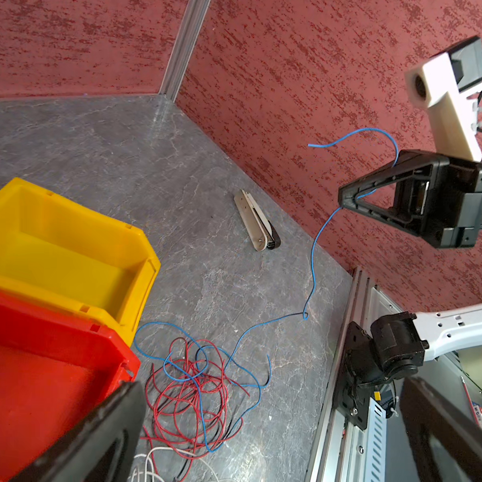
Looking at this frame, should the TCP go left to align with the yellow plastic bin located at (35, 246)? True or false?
True.
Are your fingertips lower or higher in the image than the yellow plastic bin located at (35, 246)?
Lower.
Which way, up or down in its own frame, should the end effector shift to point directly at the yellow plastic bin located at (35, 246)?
down
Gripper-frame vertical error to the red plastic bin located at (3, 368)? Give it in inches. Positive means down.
5.4
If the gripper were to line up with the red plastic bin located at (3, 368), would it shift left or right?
left
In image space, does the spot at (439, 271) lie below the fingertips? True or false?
False.
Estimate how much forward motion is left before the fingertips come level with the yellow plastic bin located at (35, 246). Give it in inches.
9.4
